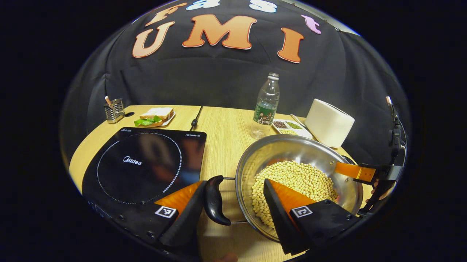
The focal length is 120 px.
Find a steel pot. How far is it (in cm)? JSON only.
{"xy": [292, 153], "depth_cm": 26.4}
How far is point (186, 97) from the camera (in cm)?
57.0
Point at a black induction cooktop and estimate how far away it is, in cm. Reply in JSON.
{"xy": [146, 163], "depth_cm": 15.7}
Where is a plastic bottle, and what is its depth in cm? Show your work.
Position in the image: (266, 105)
Opposite edges: (256, 103), (277, 108)
Span in the image = sqrt((277 - 256)^2 + (108 - 103)^2) = 22 px
Physical span ≈ 6.0 cm
Distance = focal length * physical span / span in the image = 120 * 6.0 / 22 = 32.7 cm
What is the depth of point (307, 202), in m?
0.074
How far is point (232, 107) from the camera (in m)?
0.614
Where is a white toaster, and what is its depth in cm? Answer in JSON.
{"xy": [328, 122], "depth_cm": 32.4}
